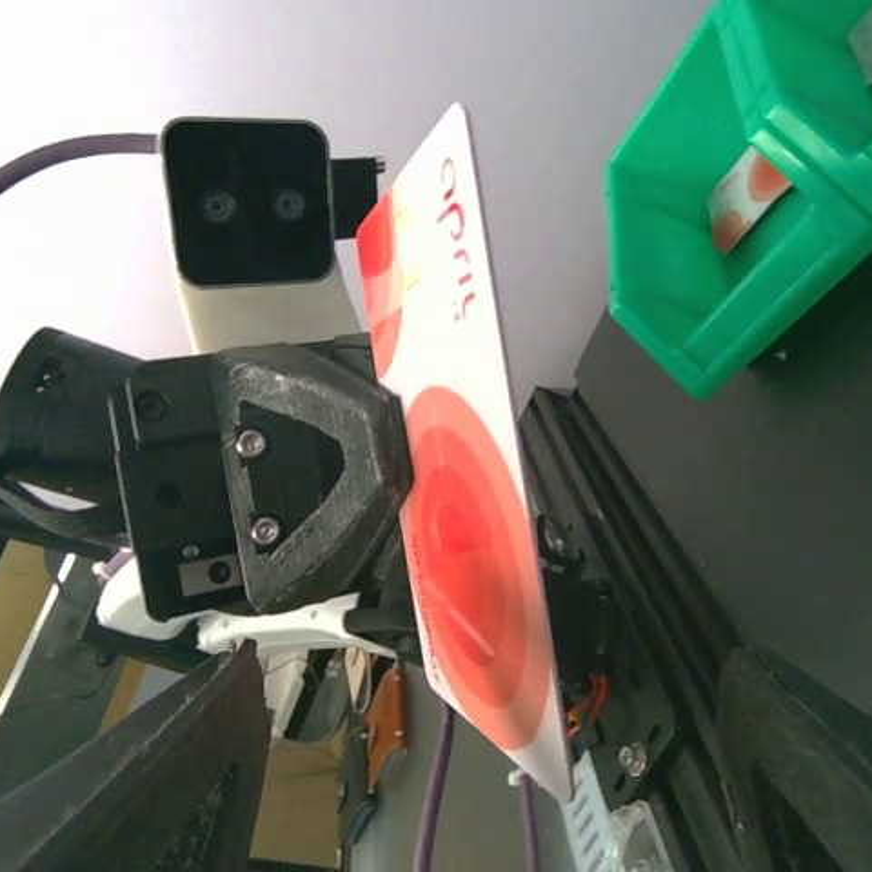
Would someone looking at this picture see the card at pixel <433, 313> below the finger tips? No.
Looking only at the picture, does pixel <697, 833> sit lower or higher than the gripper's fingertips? In the picture, pixel <697, 833> appears lower than the gripper's fingertips.
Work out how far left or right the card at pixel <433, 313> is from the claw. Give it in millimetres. Close to 9 mm to the left.
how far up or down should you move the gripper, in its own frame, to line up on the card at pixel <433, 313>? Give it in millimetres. Move the gripper 45 mm up.
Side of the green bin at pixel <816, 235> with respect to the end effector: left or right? That's right.
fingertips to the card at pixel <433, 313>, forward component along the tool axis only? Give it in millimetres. That'd be 23 mm.
